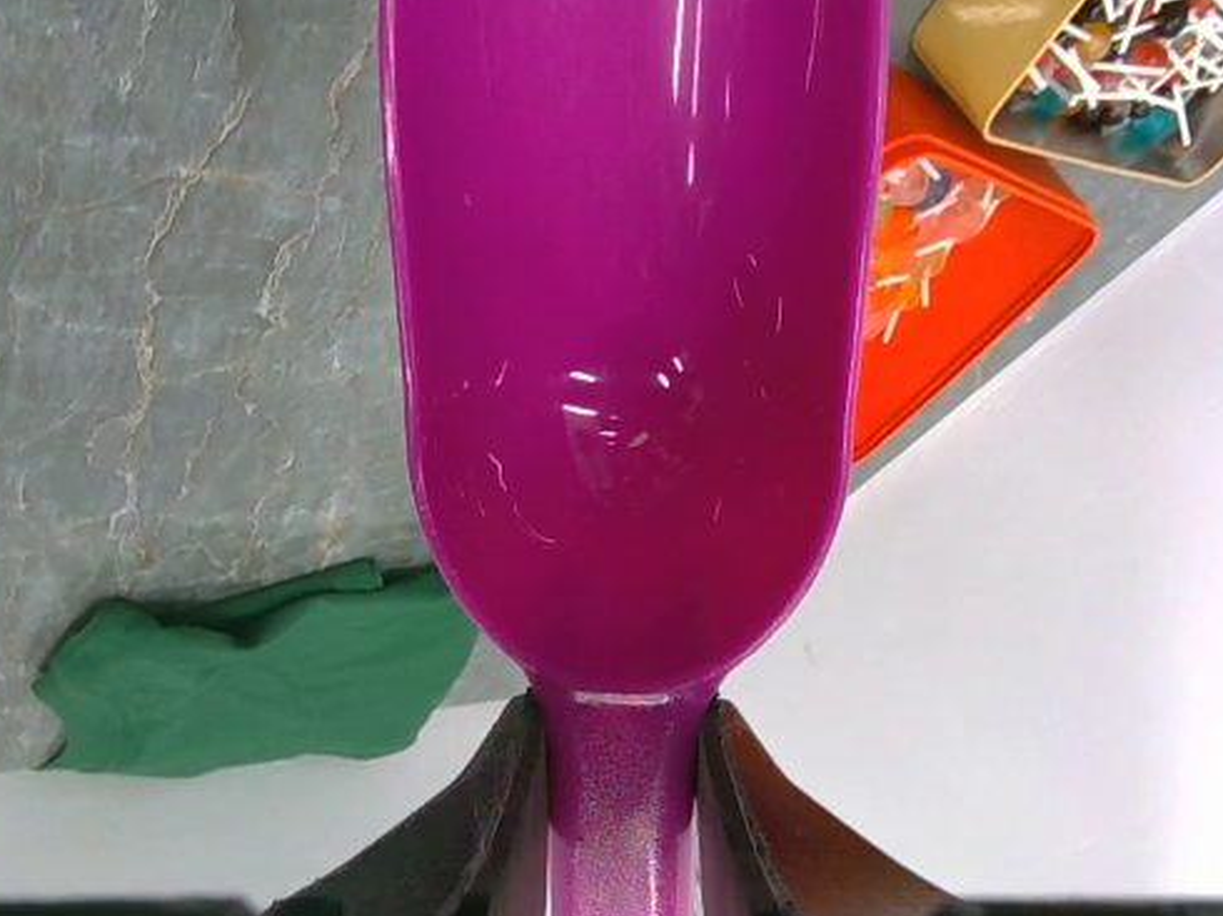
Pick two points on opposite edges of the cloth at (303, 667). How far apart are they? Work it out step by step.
Real span ≈ 23.4 cm
Edge pixels: (45, 703), (470, 644)
Apparent span = sqrt((470 - 45)^2 + (703 - 644)^2) = 429 px
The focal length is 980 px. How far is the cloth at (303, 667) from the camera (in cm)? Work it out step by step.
Depth = focal length * real span / apparent span = 980 * 23.4 / 429 = 53.5 cm
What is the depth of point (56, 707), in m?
0.484
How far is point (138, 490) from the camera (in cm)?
39.2
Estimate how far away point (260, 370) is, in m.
0.364
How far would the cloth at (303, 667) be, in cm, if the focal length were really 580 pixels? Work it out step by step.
Depth = focal length * real span / apparent span = 580 * 23.4 / 429 = 31.6 cm
